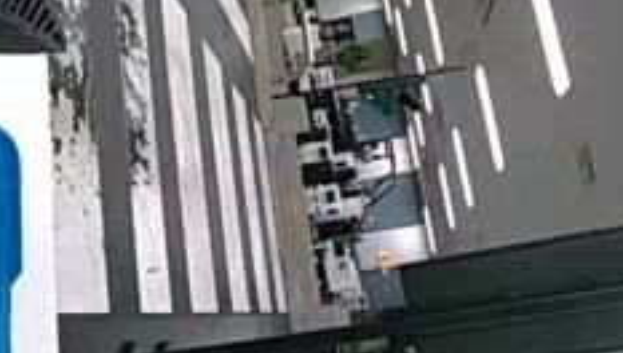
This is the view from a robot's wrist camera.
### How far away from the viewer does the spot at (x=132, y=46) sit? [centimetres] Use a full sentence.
Relative to the camera, the spot at (x=132, y=46) sits at a depth of 314.8 centimetres.

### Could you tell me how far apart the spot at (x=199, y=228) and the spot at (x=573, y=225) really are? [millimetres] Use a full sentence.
Measured in 3D, the distance from the spot at (x=199, y=228) to the spot at (x=573, y=225) is 3035 millimetres.

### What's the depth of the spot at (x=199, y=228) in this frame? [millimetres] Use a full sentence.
From the lens, the spot at (x=199, y=228) is about 3770 millimetres away.

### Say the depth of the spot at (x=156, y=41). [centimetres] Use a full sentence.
The spot at (x=156, y=41) lies at roughly 359.0 centimetres from the camera.

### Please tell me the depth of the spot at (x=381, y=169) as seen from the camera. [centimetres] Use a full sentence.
Along the camera's viewing axis, the spot at (x=381, y=169) is 955.2 centimetres out.

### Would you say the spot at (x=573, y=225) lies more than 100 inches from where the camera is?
yes

